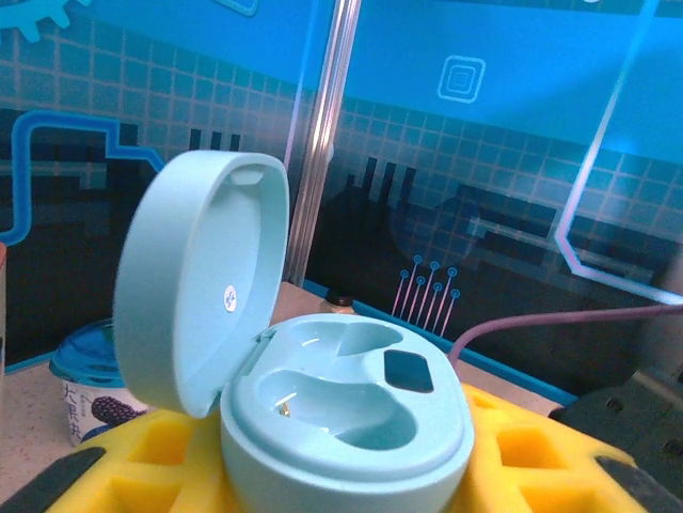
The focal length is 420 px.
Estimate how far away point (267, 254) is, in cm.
9.6
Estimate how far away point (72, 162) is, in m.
0.496
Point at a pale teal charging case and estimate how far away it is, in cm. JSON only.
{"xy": [345, 414], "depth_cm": 6.6}
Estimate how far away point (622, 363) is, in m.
0.690
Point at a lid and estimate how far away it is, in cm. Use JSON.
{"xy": [197, 280], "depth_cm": 6.6}
